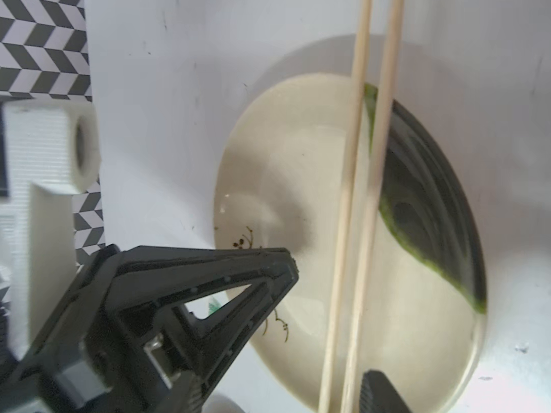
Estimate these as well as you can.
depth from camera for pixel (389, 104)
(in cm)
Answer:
~12cm
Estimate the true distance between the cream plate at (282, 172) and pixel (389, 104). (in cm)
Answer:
~7cm
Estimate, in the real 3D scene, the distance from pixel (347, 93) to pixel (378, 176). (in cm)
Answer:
~3cm
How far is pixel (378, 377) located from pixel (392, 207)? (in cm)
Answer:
~6cm
